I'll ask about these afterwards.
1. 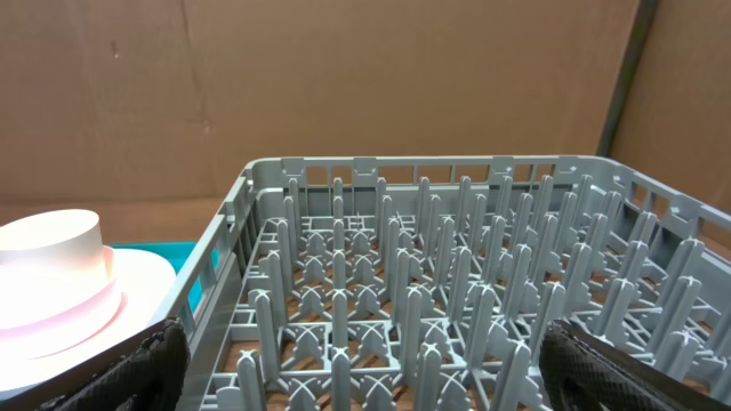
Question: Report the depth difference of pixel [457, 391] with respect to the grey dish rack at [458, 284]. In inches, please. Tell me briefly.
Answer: Around -2.7 inches, I think.

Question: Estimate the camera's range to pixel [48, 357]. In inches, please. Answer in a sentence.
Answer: That's 11.2 inches.

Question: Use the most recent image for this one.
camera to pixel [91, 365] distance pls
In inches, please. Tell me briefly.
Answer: 2.6 inches.

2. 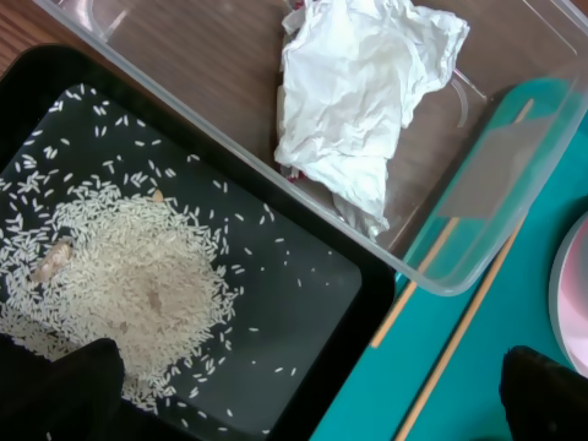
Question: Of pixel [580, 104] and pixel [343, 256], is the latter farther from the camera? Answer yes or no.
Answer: yes

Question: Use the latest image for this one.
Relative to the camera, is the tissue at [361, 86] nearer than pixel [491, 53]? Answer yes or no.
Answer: yes

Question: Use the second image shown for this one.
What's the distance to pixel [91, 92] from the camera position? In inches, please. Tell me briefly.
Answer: About 10.7 inches from the camera.

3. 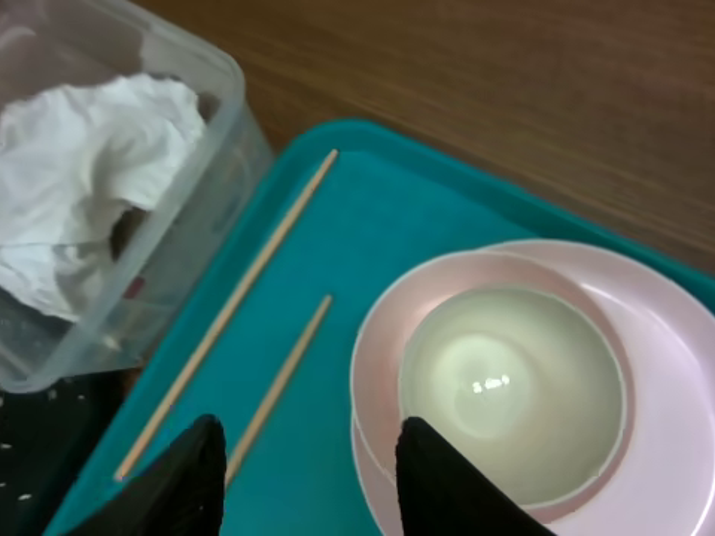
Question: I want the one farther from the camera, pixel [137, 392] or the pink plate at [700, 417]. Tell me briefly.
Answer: Looks like pixel [137, 392].

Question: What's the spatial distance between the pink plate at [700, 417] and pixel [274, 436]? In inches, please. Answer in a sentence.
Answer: It's about 8.4 inches.

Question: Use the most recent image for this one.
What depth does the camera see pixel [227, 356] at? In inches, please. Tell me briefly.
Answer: 11.5 inches, roughly.

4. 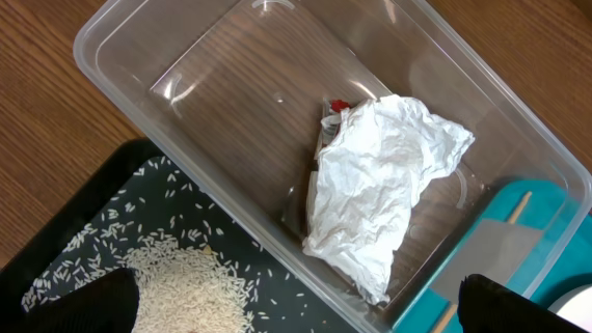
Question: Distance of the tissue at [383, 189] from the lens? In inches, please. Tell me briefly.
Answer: Maybe 10.1 inches.

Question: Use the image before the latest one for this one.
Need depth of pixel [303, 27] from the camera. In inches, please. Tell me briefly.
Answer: 13.4 inches.

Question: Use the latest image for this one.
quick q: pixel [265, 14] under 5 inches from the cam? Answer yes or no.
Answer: no

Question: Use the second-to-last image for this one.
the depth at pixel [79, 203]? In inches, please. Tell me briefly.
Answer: Maybe 10.6 inches.

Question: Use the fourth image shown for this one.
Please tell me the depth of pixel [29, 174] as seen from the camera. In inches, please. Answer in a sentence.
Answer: That's 10.9 inches.

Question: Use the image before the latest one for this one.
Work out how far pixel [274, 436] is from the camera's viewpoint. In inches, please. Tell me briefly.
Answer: Roughly 11.0 inches.

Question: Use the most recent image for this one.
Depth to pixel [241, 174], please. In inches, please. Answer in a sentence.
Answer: It's about 11.8 inches away.

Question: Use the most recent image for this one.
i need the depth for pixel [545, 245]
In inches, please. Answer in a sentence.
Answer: I'd say 9.0 inches.

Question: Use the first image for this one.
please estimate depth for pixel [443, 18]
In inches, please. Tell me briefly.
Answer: Approximately 20.4 inches.

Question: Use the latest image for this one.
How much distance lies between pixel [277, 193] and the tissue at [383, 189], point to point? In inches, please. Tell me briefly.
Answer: roughly 3.7 inches

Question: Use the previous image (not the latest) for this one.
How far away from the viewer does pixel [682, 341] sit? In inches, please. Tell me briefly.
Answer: Depth: 9.8 inches.

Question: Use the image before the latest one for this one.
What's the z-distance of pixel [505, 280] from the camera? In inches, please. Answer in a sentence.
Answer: That's 10.3 inches.

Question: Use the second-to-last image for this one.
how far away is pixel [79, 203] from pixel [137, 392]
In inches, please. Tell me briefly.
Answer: About 4.7 inches apart.

